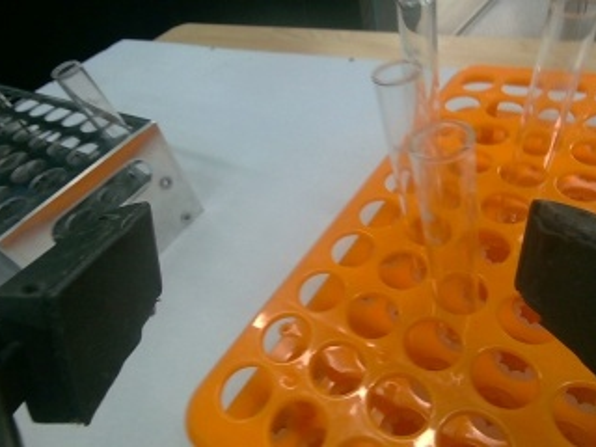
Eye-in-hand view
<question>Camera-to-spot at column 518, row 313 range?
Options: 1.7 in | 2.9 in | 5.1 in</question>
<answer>5.1 in</answer>
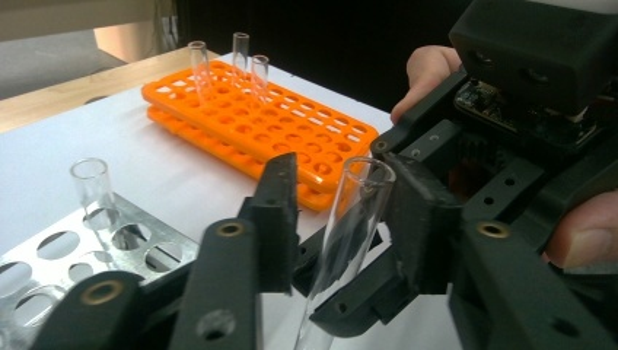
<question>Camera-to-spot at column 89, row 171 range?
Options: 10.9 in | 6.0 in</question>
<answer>6.0 in</answer>
